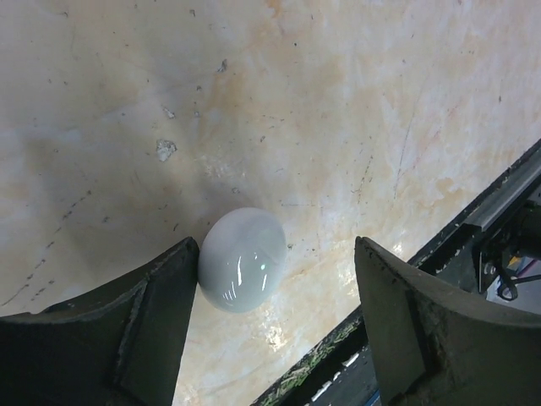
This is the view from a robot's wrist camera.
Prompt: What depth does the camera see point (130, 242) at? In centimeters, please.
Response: 13.6

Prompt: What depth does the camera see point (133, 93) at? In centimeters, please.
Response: 12.3

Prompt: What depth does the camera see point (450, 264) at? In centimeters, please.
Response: 32.4

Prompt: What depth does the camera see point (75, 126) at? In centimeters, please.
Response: 11.5

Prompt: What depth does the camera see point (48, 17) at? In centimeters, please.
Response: 10.4

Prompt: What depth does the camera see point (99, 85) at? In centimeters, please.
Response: 11.6

